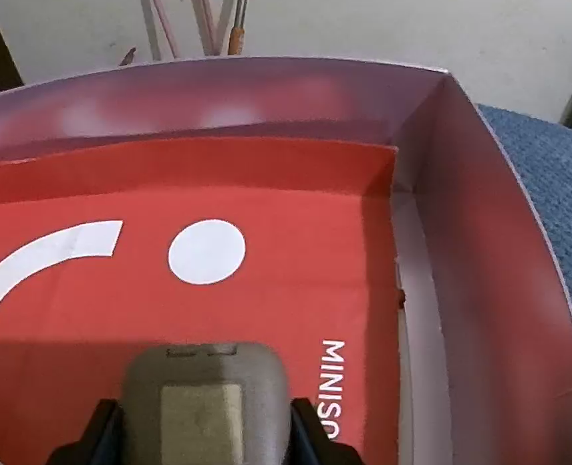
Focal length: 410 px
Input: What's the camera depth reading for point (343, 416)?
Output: 12.4 cm
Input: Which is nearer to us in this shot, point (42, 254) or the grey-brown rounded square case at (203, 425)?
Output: the grey-brown rounded square case at (203, 425)
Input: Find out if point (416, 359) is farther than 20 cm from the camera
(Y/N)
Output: N
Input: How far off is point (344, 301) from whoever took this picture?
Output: 15.2 cm
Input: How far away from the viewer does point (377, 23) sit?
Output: 100.1 cm
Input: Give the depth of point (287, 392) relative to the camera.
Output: 9.8 cm
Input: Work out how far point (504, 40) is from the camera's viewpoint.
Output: 95.6 cm
